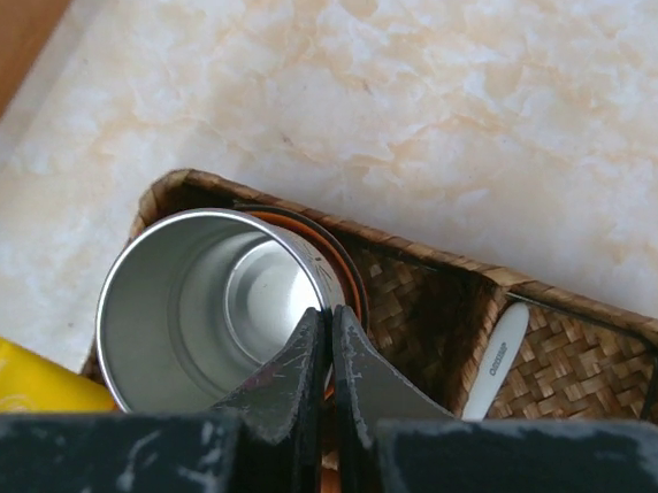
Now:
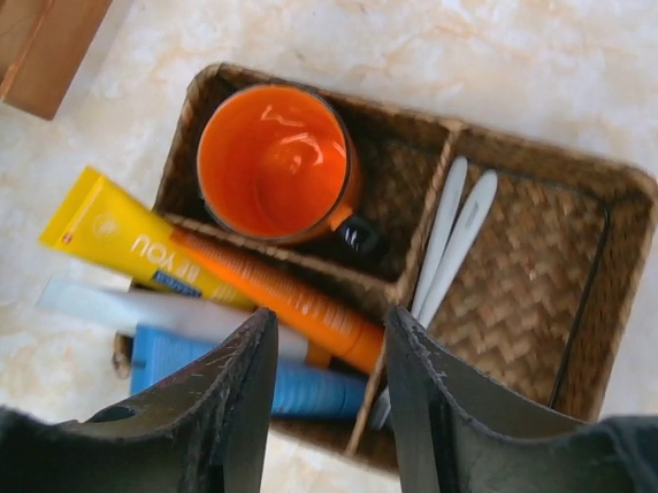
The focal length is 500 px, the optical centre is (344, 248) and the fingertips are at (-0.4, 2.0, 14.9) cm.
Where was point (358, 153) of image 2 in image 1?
[362, 281]
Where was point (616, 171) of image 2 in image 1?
out of view
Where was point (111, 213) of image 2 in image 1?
[19, 395]
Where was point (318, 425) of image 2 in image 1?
out of view
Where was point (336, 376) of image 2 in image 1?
out of view
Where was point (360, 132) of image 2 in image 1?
[362, 246]
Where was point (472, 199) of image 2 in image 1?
[498, 338]
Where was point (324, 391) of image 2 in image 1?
out of view
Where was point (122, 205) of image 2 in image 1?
[39, 378]
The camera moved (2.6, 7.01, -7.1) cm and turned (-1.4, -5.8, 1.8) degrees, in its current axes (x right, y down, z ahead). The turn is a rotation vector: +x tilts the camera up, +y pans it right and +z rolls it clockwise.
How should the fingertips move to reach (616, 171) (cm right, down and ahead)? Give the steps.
In image 1: out of view, so can't triangulate
Depth by eye ≈ 25.5 cm
Right of the camera = (x − centre x) × depth ÷ focal length = (616 − 344) × 25.5 ÷ 500 = 13.9 cm
Down from the camera = (y − centre y) × depth ÷ focal length = (171 − 248) × 25.5 ÷ 500 = -3.9 cm
From the fingertips = (right, down, depth) − fingertips = (13.9, -3.9, 25.5) − (-0.4, 2.0, 14.9) = (14.3, -5.9, 10.6) cm
Between the fingers? no
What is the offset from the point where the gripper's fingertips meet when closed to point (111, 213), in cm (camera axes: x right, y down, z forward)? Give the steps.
In image 1: (19, 395)
Lens distortion: small
Corrected for the turn = (19, 395) rotated by (1.4, 5.8, -1.8) degrees = (93, 383)
Shift in y = 383 − 213 = 170 px
Pixels from centre = 383 − 248 = 135 px
Depth = (focal length × move down − pixels from centre × move ahead) ÷ shift = (500 × 7.01 − 135 × (-7.1)) ÷ 170 = (3505 − (-958.5)) ÷ 170 = 4463.5 ÷ 170 = 26.3 cm
Right of the camera = (x − centre x) × depth ÷ focal length = (111 − 344) × 26.3 ÷ 500 = -12.3 cm
Down from the camera = (y − centre y) × depth ÷ focal length = (213 − 248) × 26.3 ÷ 500 = -1.8 cm
From the fingertips = (right, down, depth) − fingertips = (-12.3, -1.8, 26.3) − (-0.4, 2.0, 14.9) = (-11.9, -3.8, 11.4) cm
Between the fingers? no
